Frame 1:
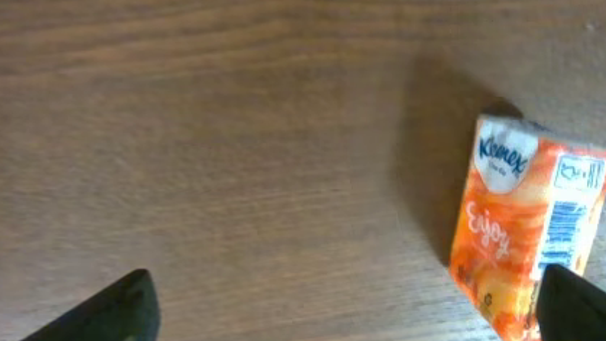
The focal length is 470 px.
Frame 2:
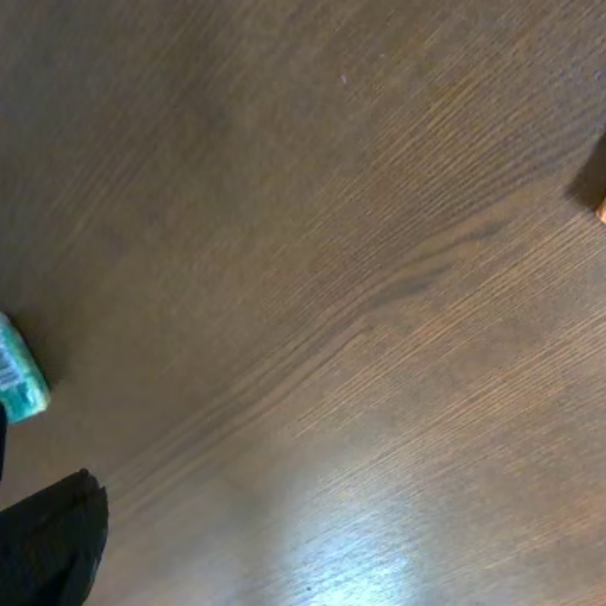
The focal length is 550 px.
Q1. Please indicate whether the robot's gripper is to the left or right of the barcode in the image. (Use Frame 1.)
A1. left

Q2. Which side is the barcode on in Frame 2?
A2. left

